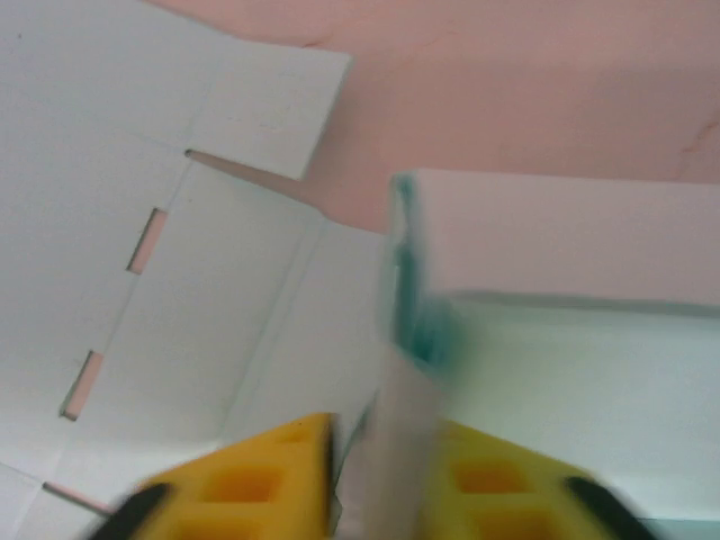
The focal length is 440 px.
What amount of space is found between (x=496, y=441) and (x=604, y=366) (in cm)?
2.3

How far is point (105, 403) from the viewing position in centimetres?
12.5

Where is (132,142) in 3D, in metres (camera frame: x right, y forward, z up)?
(-0.069, 0.132, 0.038)

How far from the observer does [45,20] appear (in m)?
0.135

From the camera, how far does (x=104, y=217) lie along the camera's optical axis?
0.130m

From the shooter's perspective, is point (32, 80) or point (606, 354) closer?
point (606, 354)

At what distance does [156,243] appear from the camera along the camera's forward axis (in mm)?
129

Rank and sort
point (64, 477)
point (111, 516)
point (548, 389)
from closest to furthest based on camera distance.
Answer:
point (111, 516) → point (548, 389) → point (64, 477)

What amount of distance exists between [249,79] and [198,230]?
4.9 centimetres

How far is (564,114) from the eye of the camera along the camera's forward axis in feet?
0.440

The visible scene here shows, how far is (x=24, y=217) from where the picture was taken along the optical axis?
12.9 centimetres

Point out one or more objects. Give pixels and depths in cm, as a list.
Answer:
- slotted flat panel (125, 259): 12.9 cm

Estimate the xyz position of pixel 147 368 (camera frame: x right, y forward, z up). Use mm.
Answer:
(-61, 126, -28)

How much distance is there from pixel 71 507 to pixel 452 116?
6.20 inches

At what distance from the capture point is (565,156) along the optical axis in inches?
5.23

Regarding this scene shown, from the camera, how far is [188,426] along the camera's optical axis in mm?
125

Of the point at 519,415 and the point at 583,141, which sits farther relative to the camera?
the point at 583,141

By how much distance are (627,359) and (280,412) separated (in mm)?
89
